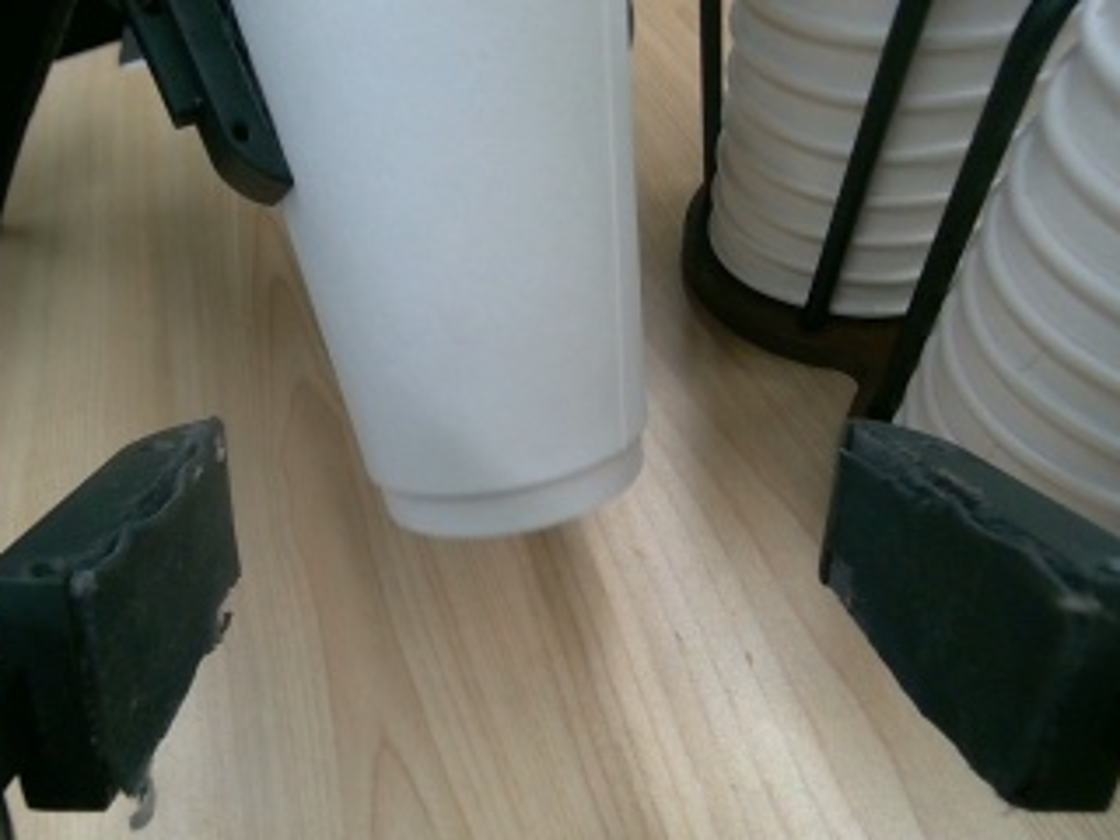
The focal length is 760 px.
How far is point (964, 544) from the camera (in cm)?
7.2
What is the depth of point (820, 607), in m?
0.194
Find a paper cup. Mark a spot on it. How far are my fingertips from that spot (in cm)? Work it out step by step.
Where the fingertips would meet: pixel (527, 463), depth: about 11.2 cm
Paper cup: pixel (449, 106), depth: about 12.0 cm
Forward = object depth - fingertip depth = 12.0 - 11.2 = 0.8 cm
Right of the fingertips: about -1.2 cm
Down from the fingertips: about -5.6 cm
Total distance = sqrt(forward^2 + right^2 + down^2) = sqrt(0.8^2 + (-1.2)^2 + (-5.6)^2) = 5.8 cm
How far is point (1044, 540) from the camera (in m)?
0.065
